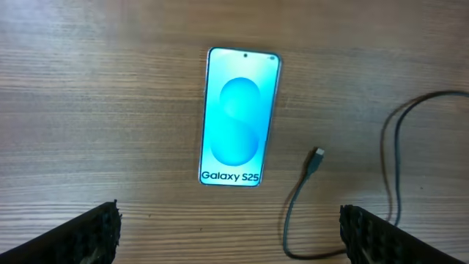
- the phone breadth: 0.067 m
